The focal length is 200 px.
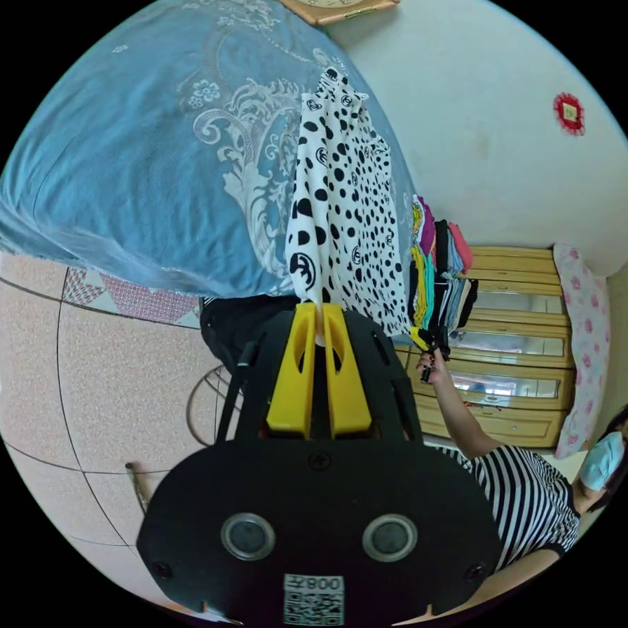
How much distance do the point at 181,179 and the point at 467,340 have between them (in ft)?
7.01

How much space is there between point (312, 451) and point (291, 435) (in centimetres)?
1.4

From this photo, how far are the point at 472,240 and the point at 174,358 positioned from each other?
2488 millimetres

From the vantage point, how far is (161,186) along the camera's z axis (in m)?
0.14

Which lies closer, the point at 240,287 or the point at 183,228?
the point at 183,228

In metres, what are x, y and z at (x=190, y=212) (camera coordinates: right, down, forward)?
(-0.131, -0.107, 0.169)

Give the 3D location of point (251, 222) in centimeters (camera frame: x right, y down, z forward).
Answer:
(-7.9, -11.5, 22.8)

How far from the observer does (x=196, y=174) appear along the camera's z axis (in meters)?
0.16

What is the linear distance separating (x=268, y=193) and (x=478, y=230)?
2037mm

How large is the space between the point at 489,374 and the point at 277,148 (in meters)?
2.18

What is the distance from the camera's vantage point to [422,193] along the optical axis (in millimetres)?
1172

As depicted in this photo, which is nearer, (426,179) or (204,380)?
(204,380)

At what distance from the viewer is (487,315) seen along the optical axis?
1419 mm

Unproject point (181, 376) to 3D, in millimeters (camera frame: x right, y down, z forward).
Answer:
(-518, 243, 646)

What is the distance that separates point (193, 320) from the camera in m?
0.69

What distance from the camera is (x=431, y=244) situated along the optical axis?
1.20 m

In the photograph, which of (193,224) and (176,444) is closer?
(193,224)

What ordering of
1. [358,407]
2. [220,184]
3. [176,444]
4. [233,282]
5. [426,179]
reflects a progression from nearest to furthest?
[358,407], [220,184], [233,282], [176,444], [426,179]

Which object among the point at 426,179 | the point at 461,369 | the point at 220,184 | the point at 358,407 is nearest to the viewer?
the point at 358,407

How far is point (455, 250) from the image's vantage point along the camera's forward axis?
1.23 m

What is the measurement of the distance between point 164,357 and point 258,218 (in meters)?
0.66

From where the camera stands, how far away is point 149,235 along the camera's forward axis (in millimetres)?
151

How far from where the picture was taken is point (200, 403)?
27.96 inches
